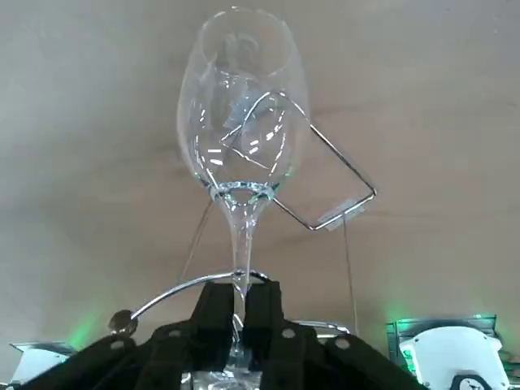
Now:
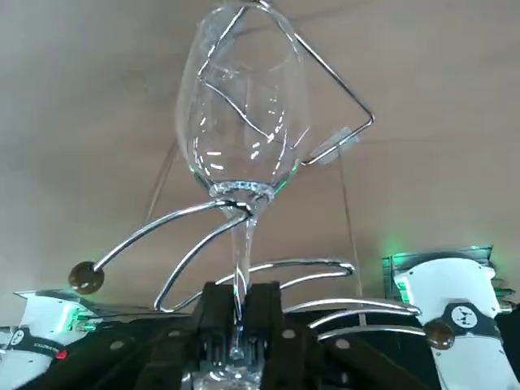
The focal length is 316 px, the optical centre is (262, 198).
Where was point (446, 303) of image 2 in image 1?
[453, 375]
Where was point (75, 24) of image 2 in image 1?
[123, 108]
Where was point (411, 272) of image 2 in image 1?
[416, 340]
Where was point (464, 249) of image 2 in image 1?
[468, 317]
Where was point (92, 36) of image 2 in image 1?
[135, 117]
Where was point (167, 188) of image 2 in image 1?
[182, 247]
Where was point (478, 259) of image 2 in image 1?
[483, 329]
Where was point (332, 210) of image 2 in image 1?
[337, 273]
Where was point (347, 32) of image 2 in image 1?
[350, 122]
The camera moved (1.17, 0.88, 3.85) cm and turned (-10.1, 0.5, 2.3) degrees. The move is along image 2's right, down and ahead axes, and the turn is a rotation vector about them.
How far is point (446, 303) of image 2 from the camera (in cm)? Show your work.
Match in image 1: (453, 375)
Lens distortion: small
Without the rotation = (453, 375) rotated by (10.1, -0.5, -2.3) degrees = (441, 300)
Parallax in x = 441 − 446 = -5 px, too small to triangulate
Estimated depth ≈ 55.9 cm
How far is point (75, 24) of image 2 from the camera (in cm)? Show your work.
Match in image 1: (123, 108)
Lens distortion: small
Without the rotation = (123, 108) rotated by (10.1, -0.5, -2.3) degrees = (105, 50)
Parallax in x = 105 − 75 = 30 px
Pixels from centre = 105 − 262 = -157 px
Depth = (focal length × move right − pixels from centre × move ahead) / parallax = (316 × 1.17 − (-157) × 3.85) / 30 = (369.72 − (-604.45)) / 30 = 974.17 / 30 = 32.5 cm
